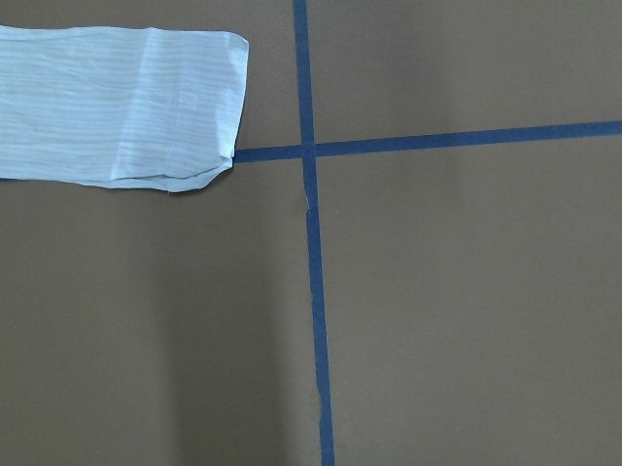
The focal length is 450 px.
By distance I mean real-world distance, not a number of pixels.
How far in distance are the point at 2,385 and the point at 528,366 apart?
1.335ft

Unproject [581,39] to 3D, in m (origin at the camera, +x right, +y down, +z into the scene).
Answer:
(0.197, -0.141, 0.328)

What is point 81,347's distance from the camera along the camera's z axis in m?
0.350

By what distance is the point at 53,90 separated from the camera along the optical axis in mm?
346

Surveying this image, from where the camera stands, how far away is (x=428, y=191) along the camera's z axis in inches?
13.19

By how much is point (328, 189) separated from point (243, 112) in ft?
0.286

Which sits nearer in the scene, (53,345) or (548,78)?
(548,78)

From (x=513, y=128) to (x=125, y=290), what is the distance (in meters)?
0.317

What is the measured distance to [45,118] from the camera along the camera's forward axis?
0.347 metres

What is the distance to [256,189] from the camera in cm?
34.1

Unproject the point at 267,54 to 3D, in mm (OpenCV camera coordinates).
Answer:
(-33, -133, 338)

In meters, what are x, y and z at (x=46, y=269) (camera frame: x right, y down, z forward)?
(-0.207, 0.030, 0.350)

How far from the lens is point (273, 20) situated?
0.337m

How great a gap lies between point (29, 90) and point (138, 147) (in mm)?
98

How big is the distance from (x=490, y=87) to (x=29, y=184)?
35.9cm

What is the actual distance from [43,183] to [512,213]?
359mm

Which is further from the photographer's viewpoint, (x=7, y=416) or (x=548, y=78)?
(x=7, y=416)

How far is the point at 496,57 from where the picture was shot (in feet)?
1.085

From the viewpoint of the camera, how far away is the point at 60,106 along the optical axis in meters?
0.347

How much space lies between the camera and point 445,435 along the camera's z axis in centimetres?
33.9
